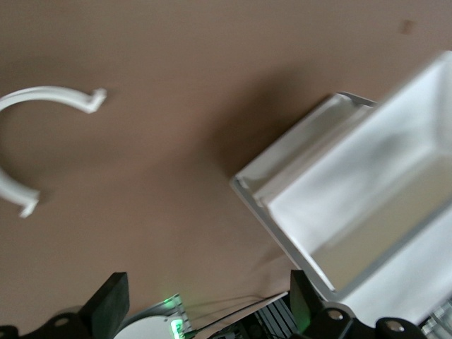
Prompt: What is the fingertip distance to the white curved clip?
Response: 12.9 in

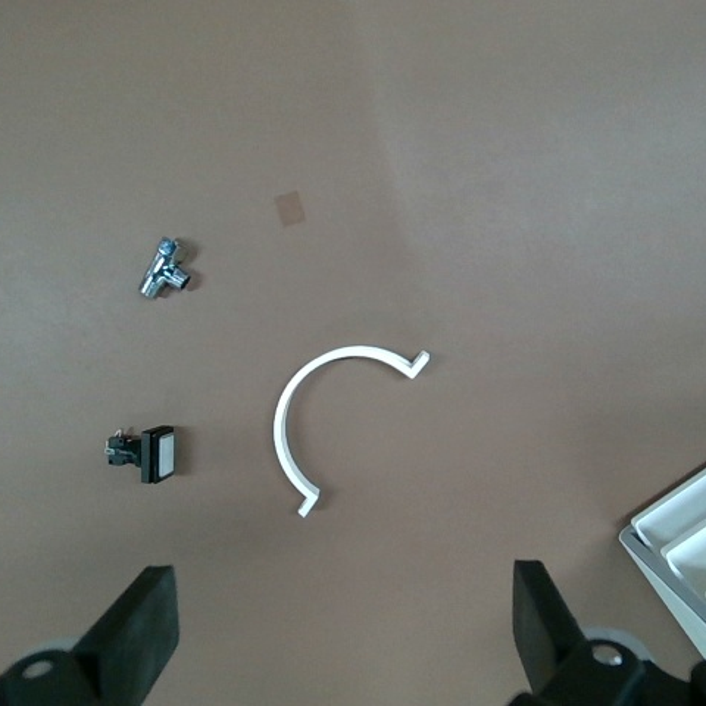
Prompt: What is the fingertip distance to the small metal fitting at (162, 272)?
Response: 17.6 in

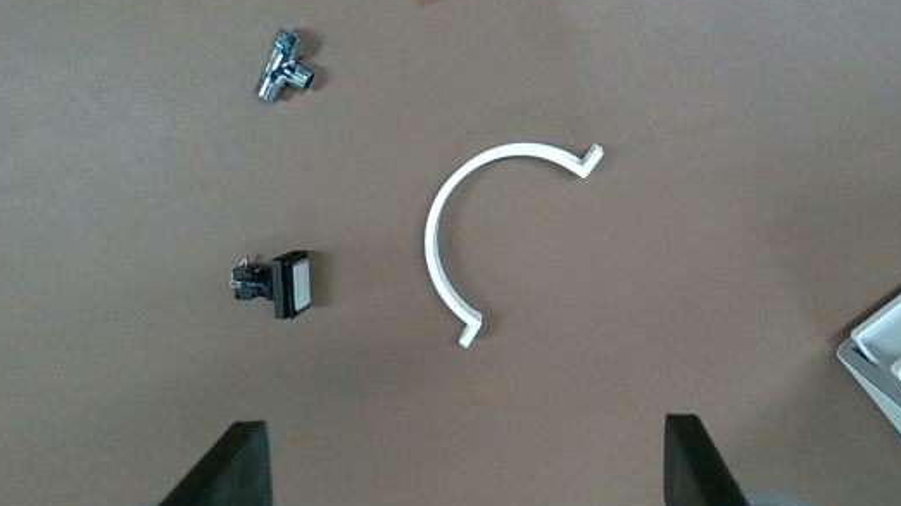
Prompt: What is the fingertip distance to the white curved clip?
Response: 15.2 in

